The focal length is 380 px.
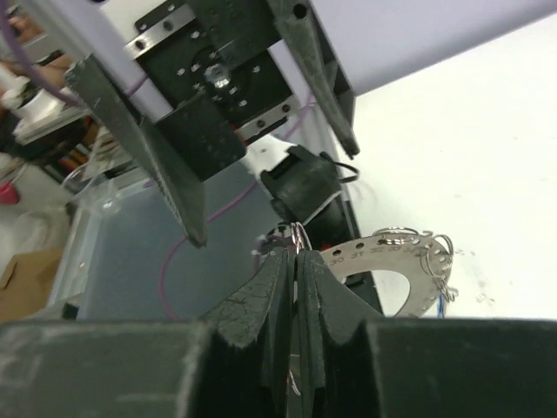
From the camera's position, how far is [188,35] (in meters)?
0.230

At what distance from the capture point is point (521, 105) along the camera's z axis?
52.3 centimetres

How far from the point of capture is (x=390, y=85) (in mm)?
669

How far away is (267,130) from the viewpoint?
259 mm

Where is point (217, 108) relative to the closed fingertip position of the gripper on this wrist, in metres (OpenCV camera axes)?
(-0.045, -0.082, 0.093)

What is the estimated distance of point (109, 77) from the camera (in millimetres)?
214

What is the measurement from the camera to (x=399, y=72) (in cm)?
68.4

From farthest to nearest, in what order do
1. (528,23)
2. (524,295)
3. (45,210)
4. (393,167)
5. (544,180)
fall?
(45,210) > (528,23) > (393,167) > (544,180) > (524,295)

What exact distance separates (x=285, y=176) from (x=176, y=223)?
1.071 feet

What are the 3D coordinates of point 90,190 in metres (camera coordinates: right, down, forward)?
(-0.383, -0.038, 0.793)

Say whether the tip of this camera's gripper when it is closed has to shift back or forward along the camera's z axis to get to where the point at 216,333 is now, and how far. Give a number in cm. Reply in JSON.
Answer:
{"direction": "back", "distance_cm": 11.0}

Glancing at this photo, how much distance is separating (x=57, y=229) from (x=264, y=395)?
260.9 cm

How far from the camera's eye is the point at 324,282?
0.103 m

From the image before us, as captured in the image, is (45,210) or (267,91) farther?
(45,210)

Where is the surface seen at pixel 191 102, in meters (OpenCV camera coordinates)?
(-0.052, -0.065, 0.234)

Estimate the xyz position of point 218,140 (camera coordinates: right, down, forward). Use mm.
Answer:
(-38, -44, 249)

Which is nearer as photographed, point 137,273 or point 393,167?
point 393,167

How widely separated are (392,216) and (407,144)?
133 millimetres

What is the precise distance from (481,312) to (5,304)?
2330 millimetres

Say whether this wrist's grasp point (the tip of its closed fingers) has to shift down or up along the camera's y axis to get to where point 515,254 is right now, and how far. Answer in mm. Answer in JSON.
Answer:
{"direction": "down", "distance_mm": 34}

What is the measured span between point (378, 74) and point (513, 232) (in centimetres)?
38.9

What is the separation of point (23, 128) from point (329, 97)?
127.6cm

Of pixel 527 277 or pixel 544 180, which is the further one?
pixel 544 180

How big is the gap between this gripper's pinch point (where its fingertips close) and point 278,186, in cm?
28.9

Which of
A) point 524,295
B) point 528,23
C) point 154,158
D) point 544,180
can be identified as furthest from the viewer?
point 528,23

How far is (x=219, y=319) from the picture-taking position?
3.11 inches

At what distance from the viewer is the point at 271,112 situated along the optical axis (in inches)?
9.85
